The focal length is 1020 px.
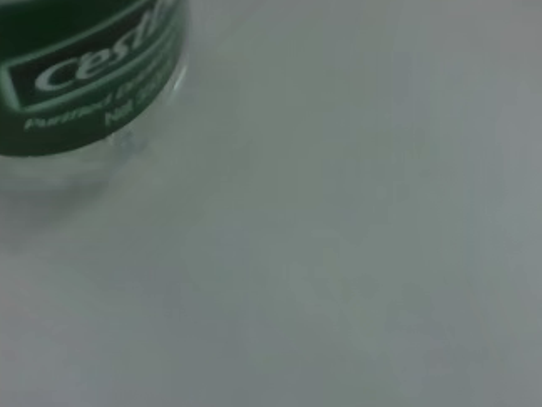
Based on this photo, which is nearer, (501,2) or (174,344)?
(174,344)

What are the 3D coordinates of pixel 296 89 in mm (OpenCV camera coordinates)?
(5, -24, 216)

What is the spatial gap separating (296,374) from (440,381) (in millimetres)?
28

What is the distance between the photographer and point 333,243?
20.6 cm

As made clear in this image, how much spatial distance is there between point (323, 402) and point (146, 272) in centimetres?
4.3

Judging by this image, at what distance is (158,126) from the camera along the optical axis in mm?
203

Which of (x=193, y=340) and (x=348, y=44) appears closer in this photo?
(x=193, y=340)

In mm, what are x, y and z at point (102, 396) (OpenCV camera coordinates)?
(-32, 37, 193)

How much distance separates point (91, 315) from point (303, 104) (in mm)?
62

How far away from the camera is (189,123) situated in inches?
8.33

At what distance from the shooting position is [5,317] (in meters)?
0.195

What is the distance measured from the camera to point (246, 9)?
0.724ft

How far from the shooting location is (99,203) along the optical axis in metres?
0.204

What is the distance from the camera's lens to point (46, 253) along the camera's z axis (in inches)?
7.88

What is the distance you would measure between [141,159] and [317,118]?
0.038 meters

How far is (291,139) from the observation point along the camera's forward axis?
0.212m

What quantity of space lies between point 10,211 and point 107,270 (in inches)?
0.91

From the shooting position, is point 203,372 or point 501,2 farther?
point 501,2

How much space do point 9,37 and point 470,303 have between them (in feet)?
0.358

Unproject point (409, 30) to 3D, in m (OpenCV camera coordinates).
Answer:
(0.029, -0.037, 0.222)

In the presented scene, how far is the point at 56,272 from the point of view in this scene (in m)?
0.199
